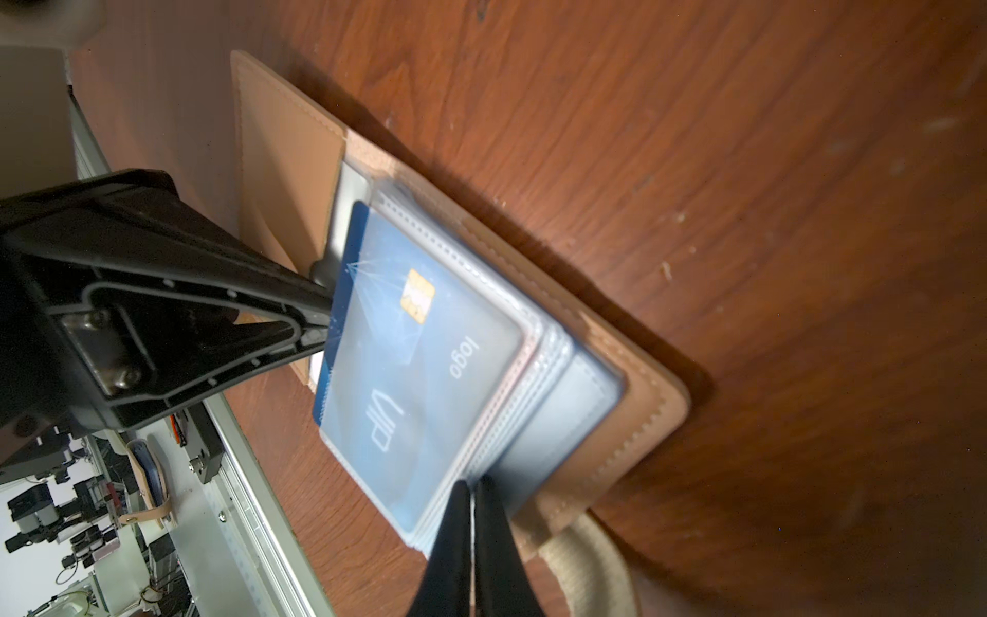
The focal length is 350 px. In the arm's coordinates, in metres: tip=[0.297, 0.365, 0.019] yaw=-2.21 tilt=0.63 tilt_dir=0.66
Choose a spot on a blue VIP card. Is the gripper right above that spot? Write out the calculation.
Blue VIP card: pixel (423, 345)
Where the gripper would land: (490, 475)
Gap right in the picture ≈ -0.016 m
Gap up in the picture ≈ 0.038 m
Picture right, in the arm's axes = (cos(yaw), sin(yaw)) = (cos(-2.21), sin(-2.21)) = (-0.597, -0.803)
Picture up, in the arm's axes = (-sin(yaw), cos(yaw)) = (0.803, -0.597)
Move = gap right × picture right + gap up × picture up = -0.016 × (-0.597, -0.803) + 0.038 × (0.803, -0.597) = (0.040, -0.010) m
Target = tip + move = (0.297, 0.365) + (0.040, -0.010) = (0.337, 0.355) m
Distance to move = √(0.040² + (-0.010)²) = 0.041 m
Lined up (within 0.02 m)? 0.041 ≥ 0.02, so no
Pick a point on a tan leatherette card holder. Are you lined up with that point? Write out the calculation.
Tan leatherette card holder: pixel (279, 114)
Where the gripper would land: (490, 475)
Gap right in the picture ≈ -0.080 m
Gap up in the picture ≈ 0.096 m
Picture right, in the arm's axes = (cos(yaw), sin(yaw)) = (cos(-2.21), sin(-2.21)) = (-0.597, -0.803)
Picture up, in the arm's axes = (-sin(yaw), cos(yaw)) = (0.803, -0.597)
Move = gap right × picture right + gap up × picture up = -0.080 × (-0.597, -0.803) + 0.096 × (0.803, -0.597) = (0.125, 0.007) m
Target = tip + move = (0.297, 0.365) + (0.125, 0.007) = (0.422, 0.372) m
Distance to move = √(0.125² + 0.007²) = 0.125 m
Lined up (within 0.02 m)? 0.125 ≥ 0.02, so no
